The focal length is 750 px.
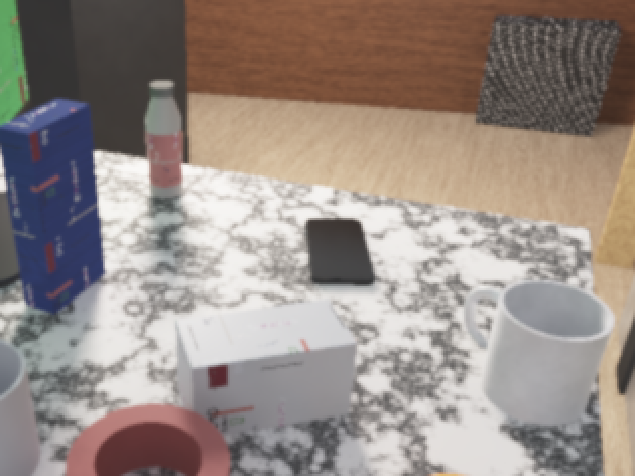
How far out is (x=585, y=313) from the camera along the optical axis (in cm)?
67.2

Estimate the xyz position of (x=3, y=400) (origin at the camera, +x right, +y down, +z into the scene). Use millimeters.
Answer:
(-218, 113, 491)

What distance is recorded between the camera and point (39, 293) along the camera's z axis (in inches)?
28.33

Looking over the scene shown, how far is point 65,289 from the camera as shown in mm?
733

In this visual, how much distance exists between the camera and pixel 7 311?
2.378 ft

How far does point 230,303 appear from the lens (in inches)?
30.23

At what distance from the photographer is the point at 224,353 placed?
1.882 feet

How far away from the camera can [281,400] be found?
603 millimetres

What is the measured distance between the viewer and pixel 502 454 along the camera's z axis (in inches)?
24.16

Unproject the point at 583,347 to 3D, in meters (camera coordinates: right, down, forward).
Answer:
(0.201, 0.086, 0.611)

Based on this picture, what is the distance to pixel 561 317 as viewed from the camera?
0.690 meters
